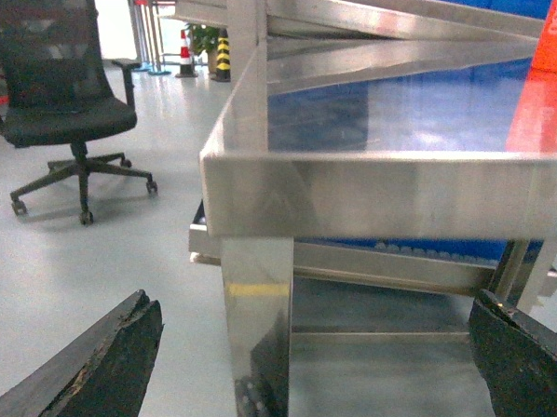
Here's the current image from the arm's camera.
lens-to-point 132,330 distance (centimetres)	8.1
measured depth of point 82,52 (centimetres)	175.4
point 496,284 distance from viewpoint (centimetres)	92.3
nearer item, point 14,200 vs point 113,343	point 113,343
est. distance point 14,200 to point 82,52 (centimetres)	74.8
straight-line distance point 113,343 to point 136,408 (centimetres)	2.7
